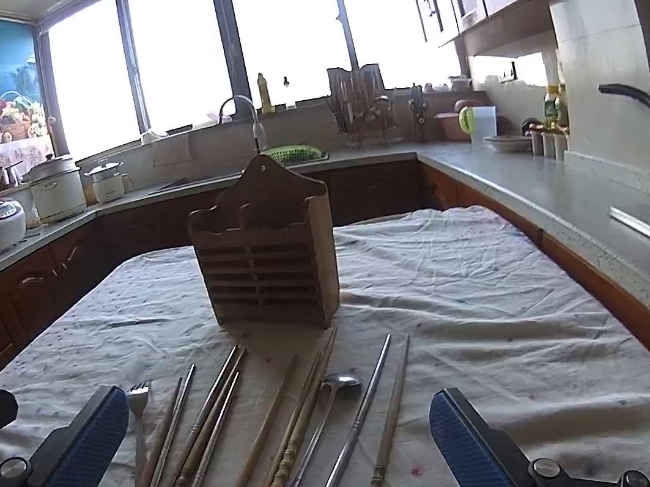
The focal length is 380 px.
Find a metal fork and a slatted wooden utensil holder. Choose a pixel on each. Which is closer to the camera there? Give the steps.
Metal fork: at (138, 395), depth: about 31.0 cm
Slatted wooden utensil holder: at (263, 244), depth: about 36.4 cm
Depths: 31.0 < 36.4
Answer: metal fork
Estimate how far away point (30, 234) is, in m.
1.320
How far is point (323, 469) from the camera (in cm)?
21.6
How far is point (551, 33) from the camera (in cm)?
78.3
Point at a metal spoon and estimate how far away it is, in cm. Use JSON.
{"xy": [335, 381], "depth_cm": 28.2}
